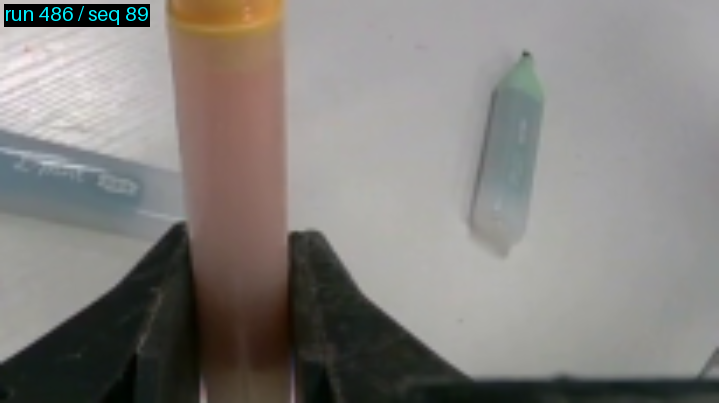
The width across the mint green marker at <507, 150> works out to 25 millimeters.
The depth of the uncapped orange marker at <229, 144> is 101 millimeters.
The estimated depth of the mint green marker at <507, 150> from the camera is 350 millimeters.
